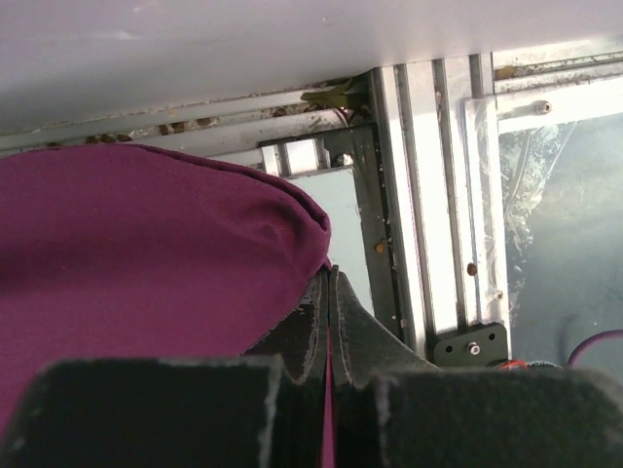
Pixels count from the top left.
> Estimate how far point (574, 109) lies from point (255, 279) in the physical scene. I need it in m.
0.289 meters
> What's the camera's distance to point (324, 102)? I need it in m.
0.334 meters
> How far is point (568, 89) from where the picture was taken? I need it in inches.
12.7 inches
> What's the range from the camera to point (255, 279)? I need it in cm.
24.9 centimeters
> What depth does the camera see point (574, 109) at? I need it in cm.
32.8 centimeters
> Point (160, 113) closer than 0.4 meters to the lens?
yes
